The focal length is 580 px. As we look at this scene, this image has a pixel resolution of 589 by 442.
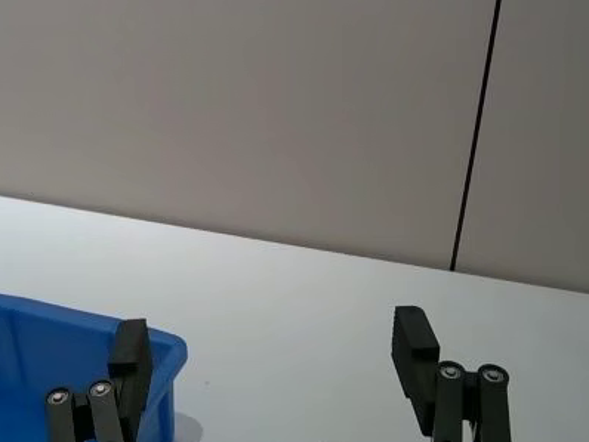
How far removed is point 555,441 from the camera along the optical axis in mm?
406

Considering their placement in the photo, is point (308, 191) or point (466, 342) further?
point (308, 191)

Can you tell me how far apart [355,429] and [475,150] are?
269 millimetres

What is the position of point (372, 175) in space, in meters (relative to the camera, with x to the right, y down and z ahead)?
(0.074, -0.045, 0.565)

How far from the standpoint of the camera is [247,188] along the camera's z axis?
60.4cm

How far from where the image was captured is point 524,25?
0.476 m

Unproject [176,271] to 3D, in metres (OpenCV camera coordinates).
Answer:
(-0.113, 0.048, 0.556)

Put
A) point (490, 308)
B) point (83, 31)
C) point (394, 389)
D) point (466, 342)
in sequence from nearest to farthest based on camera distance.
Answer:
point (394, 389) → point (466, 342) → point (490, 308) → point (83, 31)

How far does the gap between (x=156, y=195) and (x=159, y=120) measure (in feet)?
0.288

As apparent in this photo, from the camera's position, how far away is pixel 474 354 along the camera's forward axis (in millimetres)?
478

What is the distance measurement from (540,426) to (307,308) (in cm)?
19.7

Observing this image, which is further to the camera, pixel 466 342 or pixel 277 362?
pixel 466 342

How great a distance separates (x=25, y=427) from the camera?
0.375 meters

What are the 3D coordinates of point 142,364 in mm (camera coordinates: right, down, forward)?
(-41, 39, 159)

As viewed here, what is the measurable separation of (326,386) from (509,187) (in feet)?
0.822

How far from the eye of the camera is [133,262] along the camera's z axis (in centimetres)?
56.5

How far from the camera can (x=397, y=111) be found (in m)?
0.532

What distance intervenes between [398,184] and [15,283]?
369mm

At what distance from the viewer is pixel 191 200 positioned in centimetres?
62.6

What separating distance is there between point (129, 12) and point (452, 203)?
0.361 m

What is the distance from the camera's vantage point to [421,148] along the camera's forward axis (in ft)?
1.775

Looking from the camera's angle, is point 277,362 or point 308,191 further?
point 308,191

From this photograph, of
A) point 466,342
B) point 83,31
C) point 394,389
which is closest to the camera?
point 394,389
